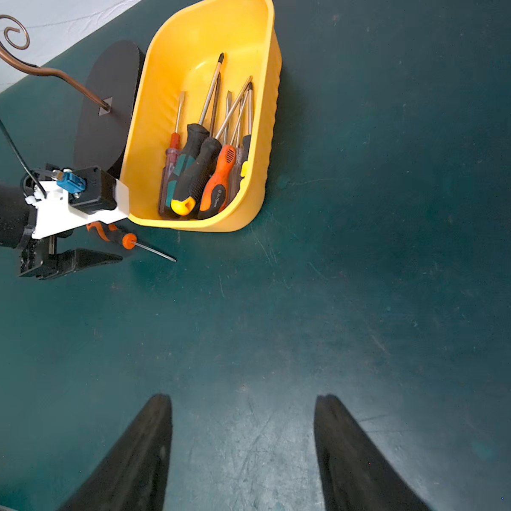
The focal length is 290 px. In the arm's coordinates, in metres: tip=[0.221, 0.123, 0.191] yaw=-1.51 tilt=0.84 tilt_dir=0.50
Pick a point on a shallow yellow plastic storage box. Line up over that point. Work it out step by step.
Shallow yellow plastic storage box: at (212, 27)
Spot straight below the gripper: (320, 369)
Error right in the picture ≈ -0.095 m
Error up in the picture ≈ 0.370 m
Picture right, in the arm's axes = (cos(yaw), sin(yaw)) = (cos(-1.51), sin(-1.51)) = (0.061, -0.998)
Picture up, in the arm's axes = (-sin(yaw), cos(yaw)) = (0.998, 0.061)
Move = error right × picture right + error up × picture up = -0.095 × (0.061, -0.998) + 0.370 × (0.998, 0.061) = (0.363, 0.117) m
Goal = tip + move = (0.221, 0.123) + (0.363, 0.117) = (0.584, 0.240) m
Length of the move = √(0.363² + 0.117²) = 0.381 m
Already lined up (within 0.02 m)? 0.381 ≥ 0.02, so no
